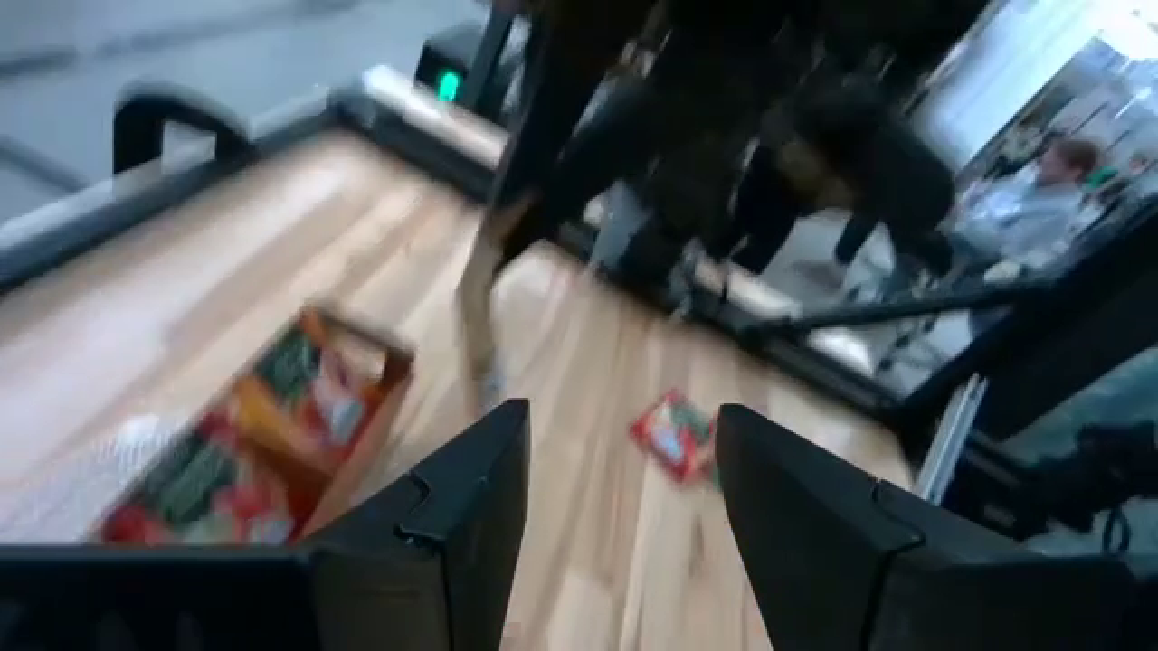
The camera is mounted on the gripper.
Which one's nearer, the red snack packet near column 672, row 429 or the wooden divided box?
the wooden divided box
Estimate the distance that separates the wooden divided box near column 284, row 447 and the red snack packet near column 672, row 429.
0.316 meters
